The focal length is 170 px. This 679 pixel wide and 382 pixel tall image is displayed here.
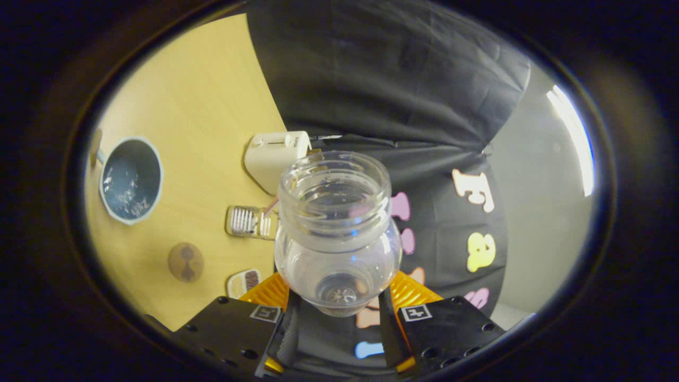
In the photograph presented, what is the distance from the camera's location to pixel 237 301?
0.212 feet

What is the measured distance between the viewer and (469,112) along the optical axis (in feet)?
2.135

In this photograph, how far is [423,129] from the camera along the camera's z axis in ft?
2.815

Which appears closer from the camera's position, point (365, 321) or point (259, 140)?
point (259, 140)

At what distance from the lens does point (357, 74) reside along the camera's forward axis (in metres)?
0.522

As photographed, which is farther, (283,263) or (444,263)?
(444,263)

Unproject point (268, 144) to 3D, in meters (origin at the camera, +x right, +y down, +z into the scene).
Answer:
(-0.183, -0.150, 0.382)

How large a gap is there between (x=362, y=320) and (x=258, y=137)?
83.7cm

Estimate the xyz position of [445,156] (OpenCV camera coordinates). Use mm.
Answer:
(661, -301, 959)

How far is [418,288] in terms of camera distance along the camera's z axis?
0.297ft

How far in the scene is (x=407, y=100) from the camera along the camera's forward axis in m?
0.655

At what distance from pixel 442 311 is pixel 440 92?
89.7cm

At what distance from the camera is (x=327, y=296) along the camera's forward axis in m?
0.081

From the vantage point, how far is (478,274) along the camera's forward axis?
2.046 feet

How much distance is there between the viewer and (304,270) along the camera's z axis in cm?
8.1

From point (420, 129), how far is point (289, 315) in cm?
105.4

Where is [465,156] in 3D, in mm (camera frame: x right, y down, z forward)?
(860, -329, 978)

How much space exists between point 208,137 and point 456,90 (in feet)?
3.105

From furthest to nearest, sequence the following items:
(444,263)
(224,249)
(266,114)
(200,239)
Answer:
(444,263)
(266,114)
(224,249)
(200,239)

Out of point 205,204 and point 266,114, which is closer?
point 205,204

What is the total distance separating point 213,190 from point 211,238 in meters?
0.110

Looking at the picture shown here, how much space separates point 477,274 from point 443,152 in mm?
881

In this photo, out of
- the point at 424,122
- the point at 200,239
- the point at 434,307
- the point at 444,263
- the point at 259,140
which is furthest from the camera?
the point at 424,122
